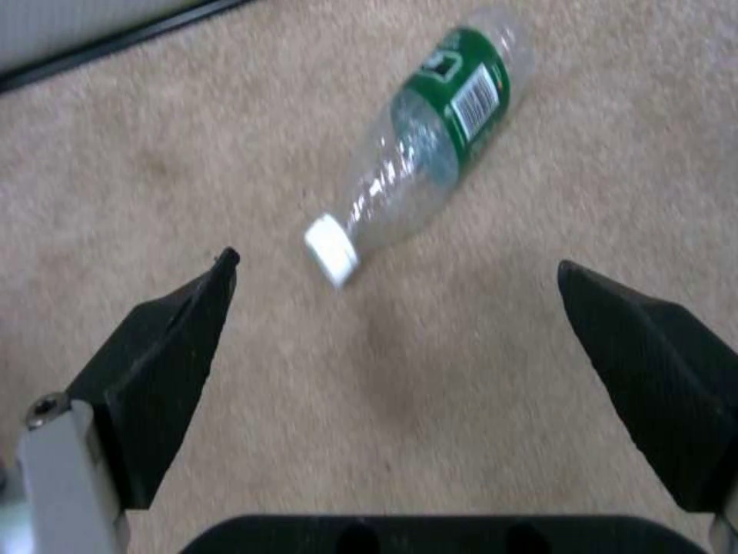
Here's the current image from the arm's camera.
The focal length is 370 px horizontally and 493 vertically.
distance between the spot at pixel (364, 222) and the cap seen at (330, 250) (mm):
27
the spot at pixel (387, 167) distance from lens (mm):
232
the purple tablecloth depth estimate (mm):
Not in view.
